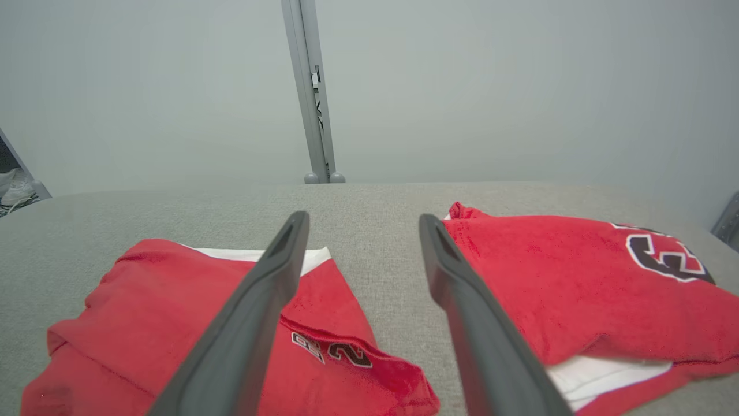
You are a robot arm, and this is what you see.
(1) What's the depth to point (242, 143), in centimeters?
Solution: Around 73.0 cm
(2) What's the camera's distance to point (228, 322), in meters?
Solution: Around 0.063 m
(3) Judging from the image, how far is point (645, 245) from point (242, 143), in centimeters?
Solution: Around 77.3 cm
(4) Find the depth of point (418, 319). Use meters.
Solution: Around 0.214 m
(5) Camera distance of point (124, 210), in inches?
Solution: Around 16.0 in
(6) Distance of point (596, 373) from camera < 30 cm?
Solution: Yes
